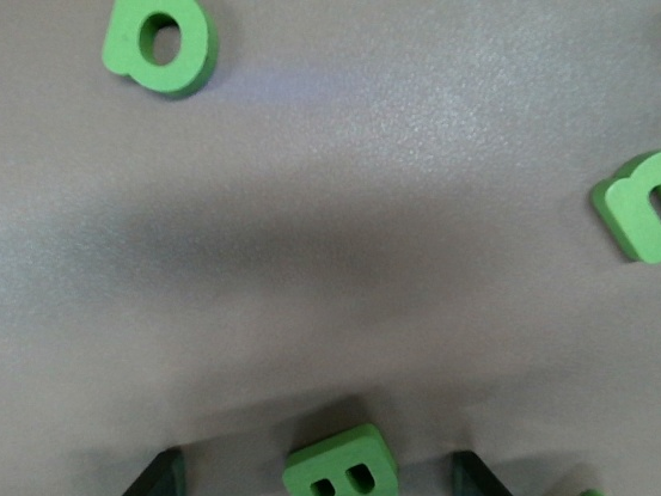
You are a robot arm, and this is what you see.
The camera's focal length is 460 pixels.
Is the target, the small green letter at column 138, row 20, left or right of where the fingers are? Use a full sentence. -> To bring the tool in line with the small green letter at column 138, row 20, nudge it left.
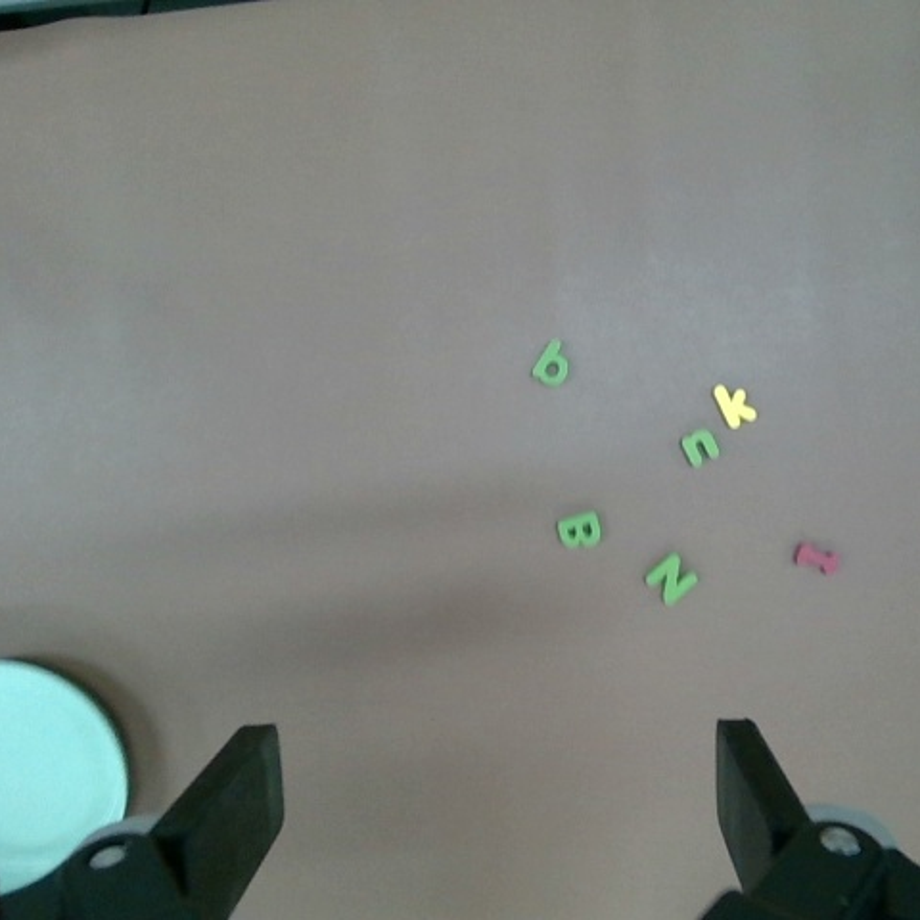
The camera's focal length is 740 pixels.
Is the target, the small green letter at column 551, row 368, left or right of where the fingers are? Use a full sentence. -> To bring the tool in line with the small green letter at column 551, row 368, nudge it right.
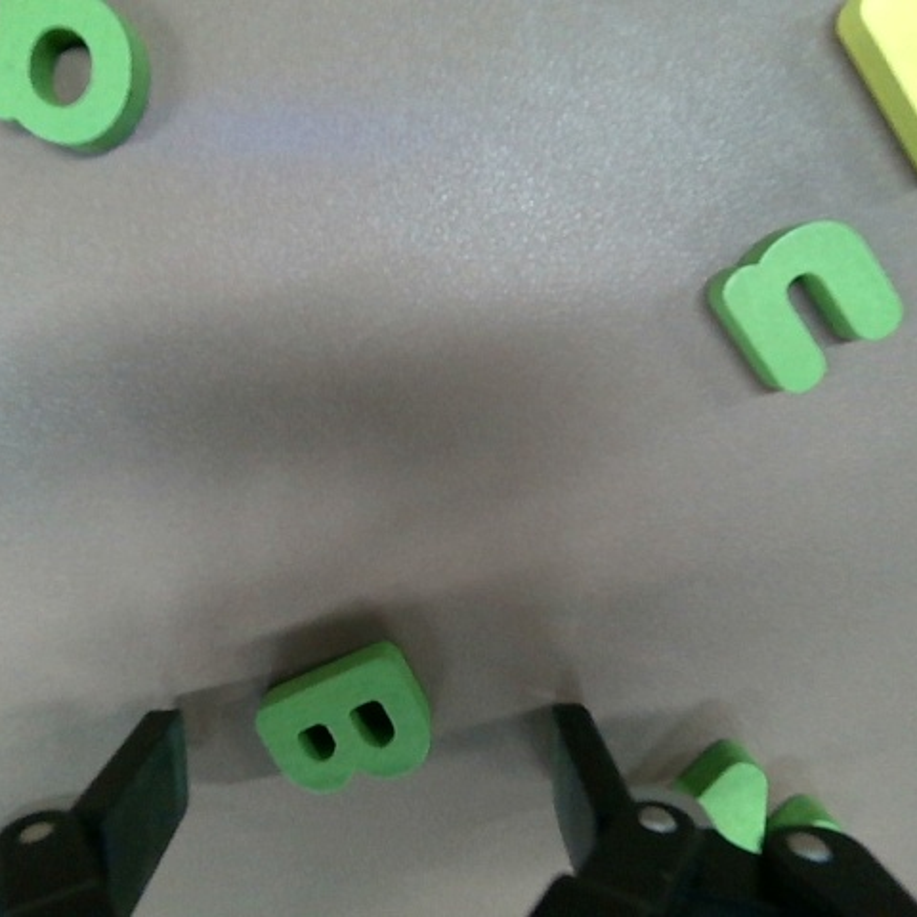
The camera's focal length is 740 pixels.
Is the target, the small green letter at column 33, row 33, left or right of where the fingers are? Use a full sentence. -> To bring the tool in line with the small green letter at column 33, row 33, nudge it left.
